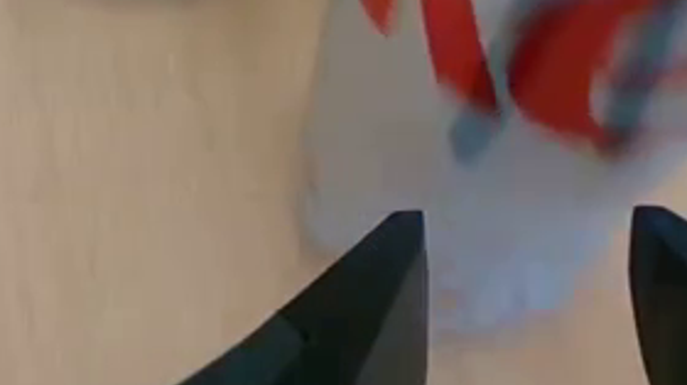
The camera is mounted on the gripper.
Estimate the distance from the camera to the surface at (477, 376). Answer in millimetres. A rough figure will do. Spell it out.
one hundred fifty-four millimetres
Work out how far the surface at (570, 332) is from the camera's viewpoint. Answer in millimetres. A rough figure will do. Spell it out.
one hundred sixty-one millimetres
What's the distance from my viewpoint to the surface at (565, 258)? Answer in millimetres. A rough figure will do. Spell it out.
one hundred thirty-five millimetres
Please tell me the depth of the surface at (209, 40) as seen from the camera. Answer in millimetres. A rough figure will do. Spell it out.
one hundred eighty-eight millimetres
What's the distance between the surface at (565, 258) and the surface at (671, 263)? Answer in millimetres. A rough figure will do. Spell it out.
forty-nine millimetres
